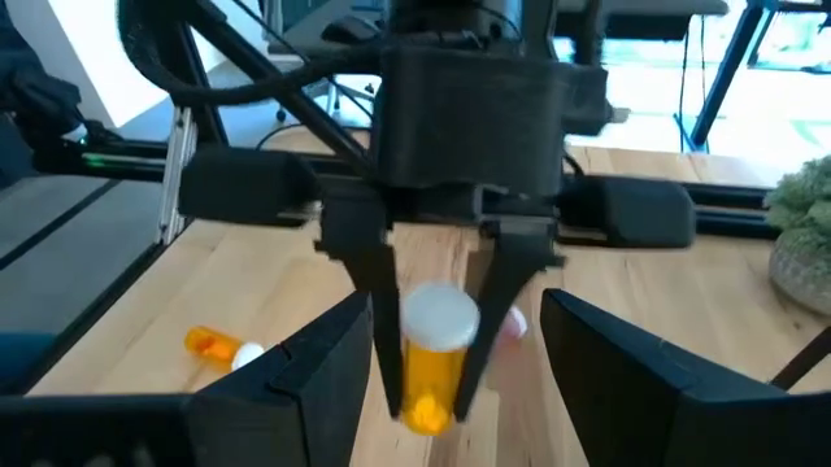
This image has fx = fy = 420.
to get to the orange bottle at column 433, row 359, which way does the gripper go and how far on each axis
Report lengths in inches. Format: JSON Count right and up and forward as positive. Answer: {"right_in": -0.3, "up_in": -1.3, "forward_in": 0.9}
